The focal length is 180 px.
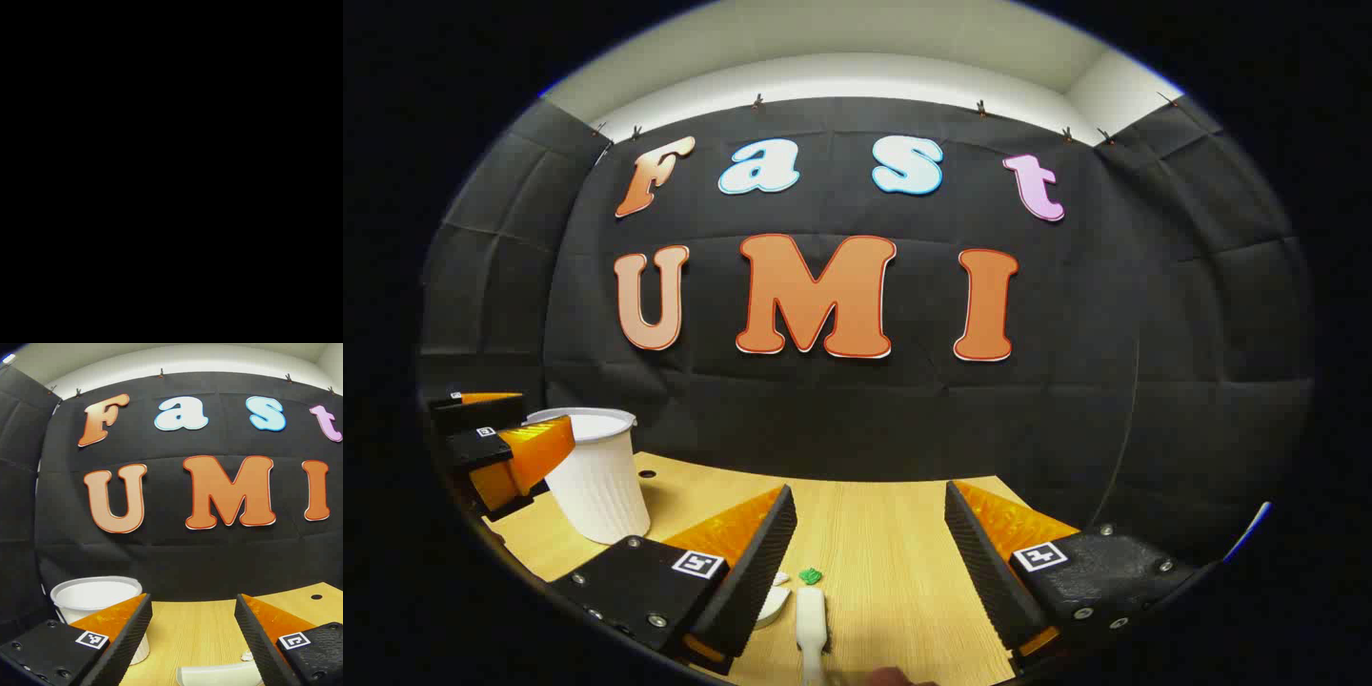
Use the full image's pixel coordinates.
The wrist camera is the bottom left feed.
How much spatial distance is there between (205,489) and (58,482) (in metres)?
0.665

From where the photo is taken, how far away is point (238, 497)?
0.601m

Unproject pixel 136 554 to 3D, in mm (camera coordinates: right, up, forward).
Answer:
(-134, -165, 647)

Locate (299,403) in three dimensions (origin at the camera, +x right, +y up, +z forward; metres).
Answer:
(0.684, 0.716, 0.624)

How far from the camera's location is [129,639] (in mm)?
77

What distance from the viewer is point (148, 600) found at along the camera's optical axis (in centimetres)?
13.1

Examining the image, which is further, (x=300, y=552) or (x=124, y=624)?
(x=300, y=552)

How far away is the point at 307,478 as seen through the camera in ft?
1.954

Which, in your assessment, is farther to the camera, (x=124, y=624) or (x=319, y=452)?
(x=319, y=452)

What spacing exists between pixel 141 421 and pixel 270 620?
0.882m

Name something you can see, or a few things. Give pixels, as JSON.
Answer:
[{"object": "tabletop", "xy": [198, 629]}]

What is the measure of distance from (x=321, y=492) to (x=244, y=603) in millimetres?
777

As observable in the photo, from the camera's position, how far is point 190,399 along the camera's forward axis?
704 mm

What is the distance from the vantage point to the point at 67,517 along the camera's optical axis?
68.8 centimetres

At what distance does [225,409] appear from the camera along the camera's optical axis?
2.212 feet

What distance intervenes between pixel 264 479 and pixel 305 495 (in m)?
0.216

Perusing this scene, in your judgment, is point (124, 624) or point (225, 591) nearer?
point (124, 624)

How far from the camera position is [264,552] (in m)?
0.594
